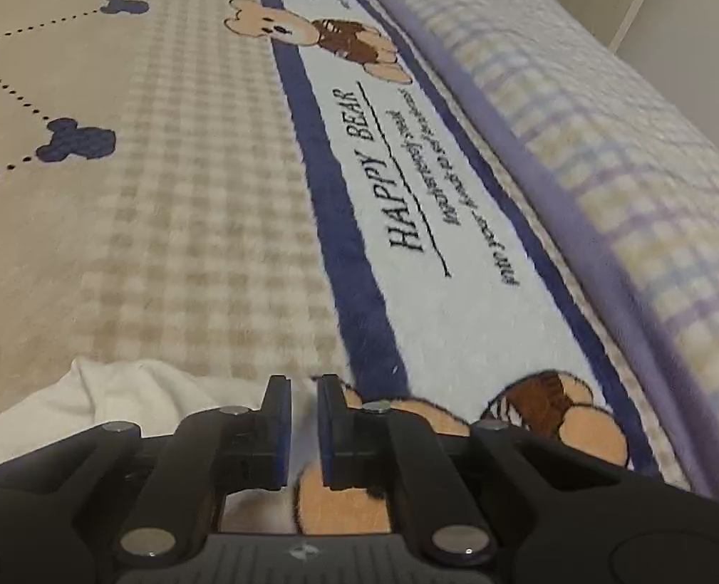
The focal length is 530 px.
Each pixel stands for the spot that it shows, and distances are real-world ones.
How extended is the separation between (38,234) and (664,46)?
70.30 inches

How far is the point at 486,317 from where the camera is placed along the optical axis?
35.4 centimetres

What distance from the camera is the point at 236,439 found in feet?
0.32

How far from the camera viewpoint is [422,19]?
0.72 metres

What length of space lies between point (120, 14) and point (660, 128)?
0.73 m

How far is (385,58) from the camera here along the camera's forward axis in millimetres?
636

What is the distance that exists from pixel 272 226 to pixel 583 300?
0.26 metres

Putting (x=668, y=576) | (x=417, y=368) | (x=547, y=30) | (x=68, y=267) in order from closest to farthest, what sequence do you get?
(x=668, y=576) → (x=68, y=267) → (x=417, y=368) → (x=547, y=30)

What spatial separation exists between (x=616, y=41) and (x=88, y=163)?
173.7 centimetres

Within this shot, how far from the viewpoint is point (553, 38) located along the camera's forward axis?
787 mm

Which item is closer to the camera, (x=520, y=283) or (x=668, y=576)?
(x=668, y=576)

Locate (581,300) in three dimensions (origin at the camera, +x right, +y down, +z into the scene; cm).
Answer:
(18.4, 0.9, 41.3)

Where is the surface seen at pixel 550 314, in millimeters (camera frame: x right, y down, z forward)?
(144, 18, 381)

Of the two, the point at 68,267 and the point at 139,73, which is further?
the point at 139,73

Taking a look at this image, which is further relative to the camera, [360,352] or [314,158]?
[314,158]

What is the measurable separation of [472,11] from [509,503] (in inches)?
30.89

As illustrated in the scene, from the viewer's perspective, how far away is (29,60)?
382mm

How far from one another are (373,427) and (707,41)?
1.75 meters

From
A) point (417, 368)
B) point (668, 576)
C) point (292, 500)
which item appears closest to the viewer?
point (668, 576)

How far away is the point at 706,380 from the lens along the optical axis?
32.0 centimetres

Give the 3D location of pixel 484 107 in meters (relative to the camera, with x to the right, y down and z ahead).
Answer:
(0.151, -0.215, 0.590)

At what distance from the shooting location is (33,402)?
180 mm

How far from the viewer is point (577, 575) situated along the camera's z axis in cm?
5.1
